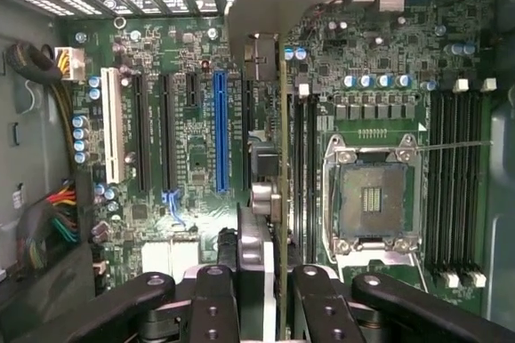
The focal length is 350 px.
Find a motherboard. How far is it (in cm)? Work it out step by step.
Position in the image: (389, 87)
Edges: (76, 149), (487, 145)
Size in pixels = √((487 - 76)² + (149 - 145)²) = 411 px
True size ≈ 31.5 cm
Distance = focal length · true size / size in pixels = 350 · 31.5 / 411 = 26.8 cm
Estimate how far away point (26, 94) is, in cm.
22.2
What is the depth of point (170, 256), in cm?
27.7
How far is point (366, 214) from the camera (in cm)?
27.2
